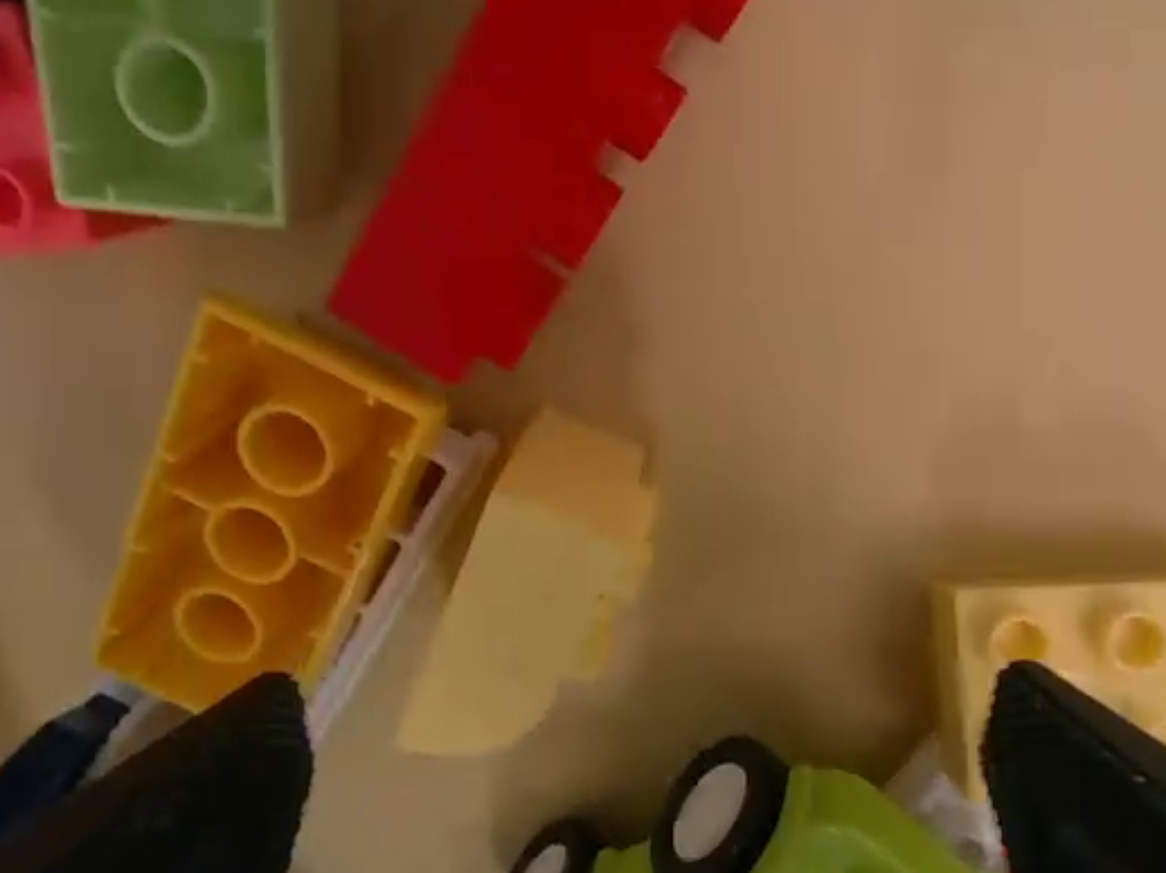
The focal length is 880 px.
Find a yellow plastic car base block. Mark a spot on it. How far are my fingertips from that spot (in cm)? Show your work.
Where the fingertips would meet: at (649, 716), depth ≈ 9.5 cm
Yellow plastic car base block: at (289, 462), depth ≈ 12.2 cm
Ahead = object depth - fingertip depth = 12.2 - 9.5 = 2.7 cm
Right of the fingertips ≈ -5.0 cm
Down from the fingertips ≈ -2.5 cm
Total distance = sqrt(ahead^2 + right^2 + down^2) = sqrt(2.7^2 + (-5.0)^2 + (-2.5)^2) = 6.2 cm
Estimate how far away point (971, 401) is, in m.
0.14
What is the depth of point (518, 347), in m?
0.12
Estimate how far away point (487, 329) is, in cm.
11.2
